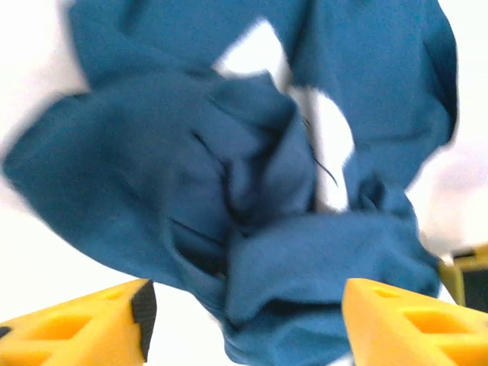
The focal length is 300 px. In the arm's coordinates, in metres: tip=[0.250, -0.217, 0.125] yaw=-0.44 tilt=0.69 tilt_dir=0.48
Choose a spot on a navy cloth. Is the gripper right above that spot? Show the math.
Navy cloth: at (173, 173)
Going straight down, the gripper lands at: (182, 256)
Offset right in the image ≈ -0.009 m
Offset up in the image ≈ 0.044 m
Image right, in the arm's axes = (cos(yaw), sin(yaw)) = (cos(-0.44), sin(-0.44)) = (0.905, -0.426)
Image up, in the arm's axes = (-sin(yaw), cos(yaw)) = (0.426, 0.905)
Move = offset right × image right + offset up × image up = -0.009 × (0.905, -0.426) + 0.044 × (0.426, 0.905) = (0.011, 0.044) m
Target = tip + move = (0.250, -0.217) + (0.011, 0.044) = (0.261, -0.173) m
Distance to move = √(0.011² + 0.044²) = 0.045 m
Lined up (within 0.02 m)? 0.045 ≥ 0.02, so no
